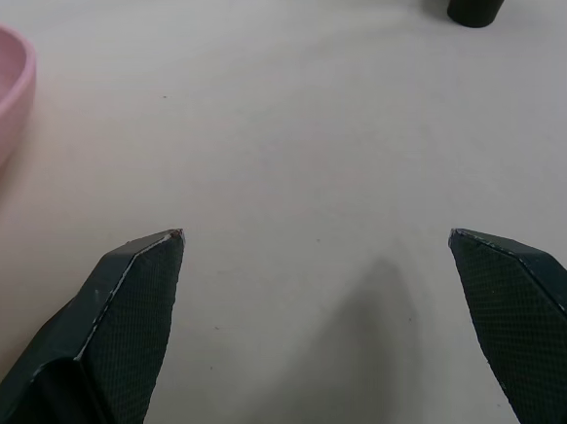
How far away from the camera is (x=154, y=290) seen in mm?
80

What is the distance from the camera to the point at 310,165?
14.5 centimetres

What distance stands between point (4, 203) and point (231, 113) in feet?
0.287

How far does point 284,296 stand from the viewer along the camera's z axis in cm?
11.4

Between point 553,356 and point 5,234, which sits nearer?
point 553,356

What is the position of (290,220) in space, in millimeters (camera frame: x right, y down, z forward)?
(3, 3, 130)

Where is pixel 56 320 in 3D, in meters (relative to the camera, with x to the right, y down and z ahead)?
(-0.037, 0.018, 0.061)

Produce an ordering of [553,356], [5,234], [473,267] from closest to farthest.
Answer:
[553,356], [473,267], [5,234]

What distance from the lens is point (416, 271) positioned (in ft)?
0.392

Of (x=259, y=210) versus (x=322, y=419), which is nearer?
(x=322, y=419)

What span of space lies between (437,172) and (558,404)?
0.095m

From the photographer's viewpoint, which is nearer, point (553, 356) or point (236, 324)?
point (553, 356)

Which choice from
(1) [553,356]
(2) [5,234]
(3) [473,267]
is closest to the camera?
(1) [553,356]

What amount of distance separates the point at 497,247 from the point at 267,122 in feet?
0.335

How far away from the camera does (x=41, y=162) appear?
5.40 inches

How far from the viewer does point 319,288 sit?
116 mm

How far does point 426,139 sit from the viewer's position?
0.503 ft

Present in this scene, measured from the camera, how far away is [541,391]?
0.066m

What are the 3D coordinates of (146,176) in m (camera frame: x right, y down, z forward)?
(-0.049, -0.013, 0.138)

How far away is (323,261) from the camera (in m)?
0.121

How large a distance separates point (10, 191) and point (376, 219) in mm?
126

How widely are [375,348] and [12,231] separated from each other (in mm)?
118

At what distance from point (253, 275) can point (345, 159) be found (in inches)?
2.30
